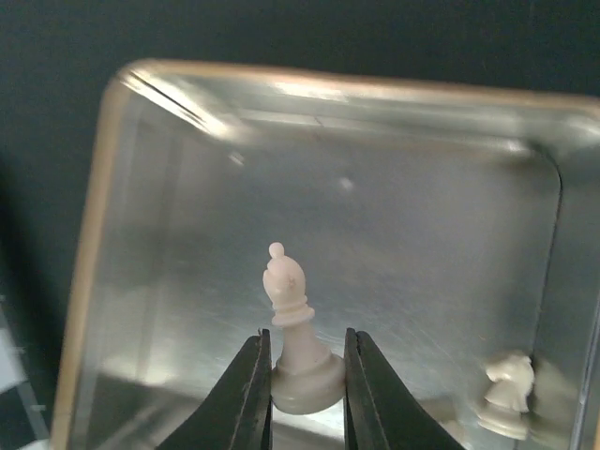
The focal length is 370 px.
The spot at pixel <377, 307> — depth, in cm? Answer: Estimated at 17.1 centimetres.
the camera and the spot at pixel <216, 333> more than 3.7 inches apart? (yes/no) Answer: Yes
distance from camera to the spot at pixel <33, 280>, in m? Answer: I'd say 0.212 metres.
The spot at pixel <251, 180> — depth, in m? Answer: 0.186 metres.
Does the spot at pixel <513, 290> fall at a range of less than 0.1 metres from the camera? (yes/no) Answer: No
